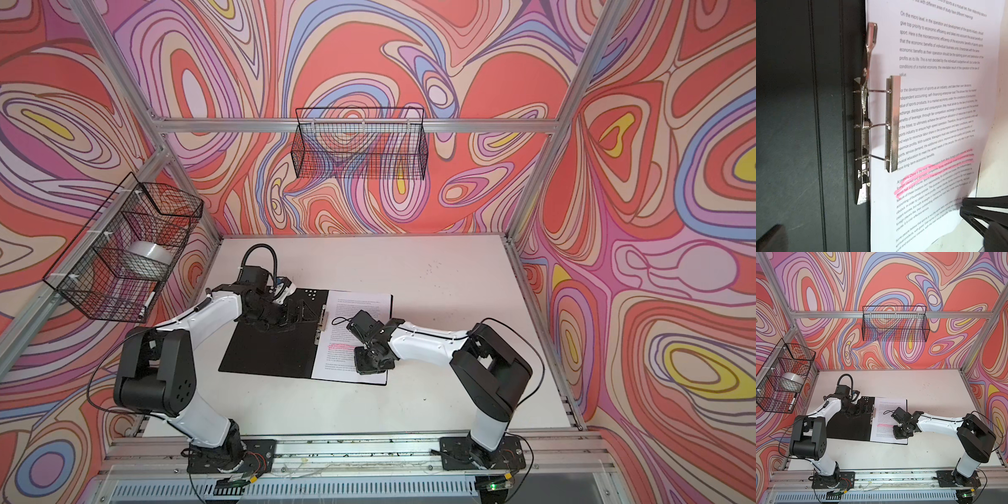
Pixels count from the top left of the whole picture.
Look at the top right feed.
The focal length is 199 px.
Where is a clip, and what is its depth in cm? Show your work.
Pixel: (892, 122)
Edges: (854, 113), (899, 113)
Apparent size = 899 - 854 = 45 px
Actual size: about 3.4 cm
Distance from the camera = focal length * actual size / apparent size = 199 * 3.4 / 45 = 15.0 cm
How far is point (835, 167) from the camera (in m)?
0.151
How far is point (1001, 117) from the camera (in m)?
0.327
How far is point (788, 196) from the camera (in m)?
0.132
